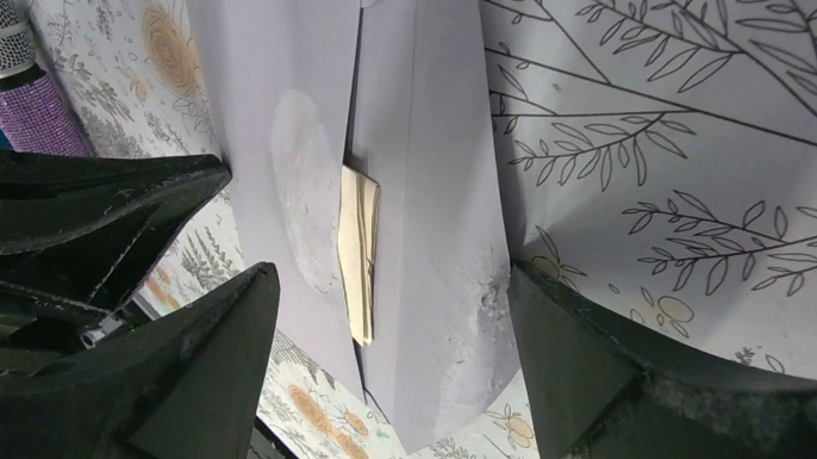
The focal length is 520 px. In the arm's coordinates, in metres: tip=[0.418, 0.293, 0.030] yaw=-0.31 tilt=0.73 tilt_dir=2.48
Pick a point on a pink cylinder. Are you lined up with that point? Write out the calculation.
Pink cylinder: at (35, 119)
Going straight down, the gripper lands at: (439, 230)
Offset right in the image ≈ -0.309 m
Offset up in the image ≈ -0.050 m, after correcting for the viewing angle (in raw pixels, the point is above the landing spot)
Image right, in the arm's axes = (cos(yaw), sin(yaw)) = (cos(-0.31), sin(-0.31)) = (0.952, -0.305)
Image up, in the arm's axes = (-sin(yaw), cos(yaw)) = (0.305, 0.952)
Move = offset right × image right + offset up × image up = -0.309 × (0.952, -0.305) + (-0.050) × (0.305, 0.952) = (-0.309, 0.047) m
Target = tip + move = (0.418, 0.293) + (-0.309, 0.047) = (0.109, 0.340) m
Distance to move = √((-0.309)² + 0.047²) = 0.313 m
Lined up (within 0.02 m)? 0.313 ≥ 0.02, so no
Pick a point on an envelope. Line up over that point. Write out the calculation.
Envelope: at (336, 26)
Going straight down, the gripper lands at: (439, 230)
Offset right in the image ≈ -0.040 m
Offset up in the image ≈ 0.056 m
Image right, in the arm's axes = (cos(yaw), sin(yaw)) = (cos(-0.31), sin(-0.31)) = (0.952, -0.305)
Image up, in the arm's axes = (-sin(yaw), cos(yaw)) = (0.305, 0.952)
Move = offset right × image right + offset up × image up = -0.040 × (0.952, -0.305) + 0.056 × (0.305, 0.952) = (-0.021, 0.066) m
Target = tip + move = (0.418, 0.293) + (-0.021, 0.066) = (0.397, 0.359) m
Distance to move = √((-0.021)² + 0.066²) = 0.069 m
Lined up before moving (within 0.02 m)? 0.069 ≥ 0.02, so no
